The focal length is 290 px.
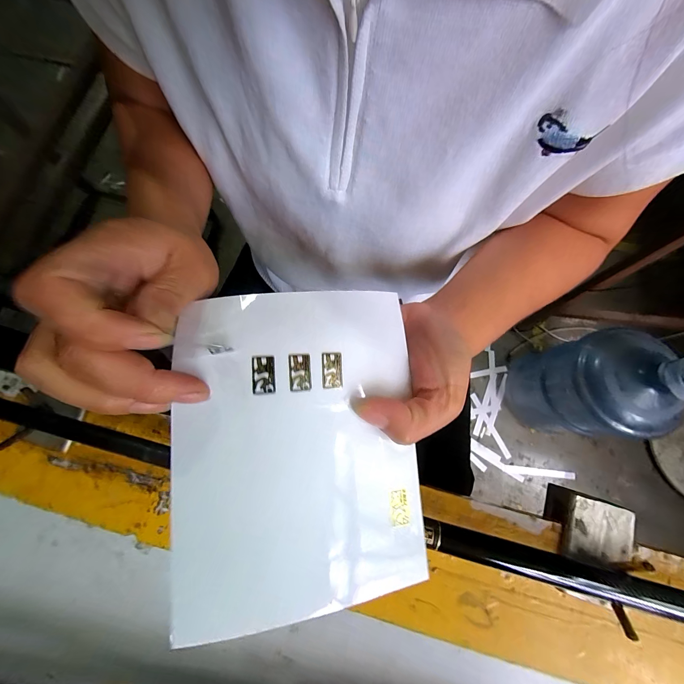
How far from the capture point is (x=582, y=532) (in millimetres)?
257

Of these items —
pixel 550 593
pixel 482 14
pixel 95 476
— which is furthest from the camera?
pixel 95 476

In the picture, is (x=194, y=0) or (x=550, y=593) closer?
(x=194, y=0)

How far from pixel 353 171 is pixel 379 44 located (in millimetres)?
68

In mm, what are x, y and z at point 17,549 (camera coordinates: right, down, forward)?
(-296, 188, 266)

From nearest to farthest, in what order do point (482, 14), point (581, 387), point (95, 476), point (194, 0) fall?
point (482, 14) → point (194, 0) → point (95, 476) → point (581, 387)

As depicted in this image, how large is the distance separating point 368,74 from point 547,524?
37.0cm

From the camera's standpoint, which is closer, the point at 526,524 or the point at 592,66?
the point at 592,66

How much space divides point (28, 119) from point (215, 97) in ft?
4.18

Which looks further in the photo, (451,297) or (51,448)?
(51,448)

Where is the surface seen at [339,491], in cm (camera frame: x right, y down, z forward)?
(-0.1, 8.2, 15.9)

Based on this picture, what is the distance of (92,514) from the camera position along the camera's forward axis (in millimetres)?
271

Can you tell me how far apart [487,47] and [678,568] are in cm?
42.3

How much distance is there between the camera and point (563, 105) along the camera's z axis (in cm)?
15.1

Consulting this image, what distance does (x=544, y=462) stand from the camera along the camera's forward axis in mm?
955

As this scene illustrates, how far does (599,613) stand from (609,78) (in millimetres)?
384

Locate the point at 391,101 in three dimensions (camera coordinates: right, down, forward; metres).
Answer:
(0.028, -0.137, 0.166)

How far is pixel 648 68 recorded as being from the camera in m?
0.13

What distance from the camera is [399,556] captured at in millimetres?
158

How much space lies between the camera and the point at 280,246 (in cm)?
31.9

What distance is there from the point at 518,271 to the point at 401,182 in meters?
0.12

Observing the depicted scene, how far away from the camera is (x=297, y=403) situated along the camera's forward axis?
0.16m

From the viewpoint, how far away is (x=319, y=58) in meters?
0.16
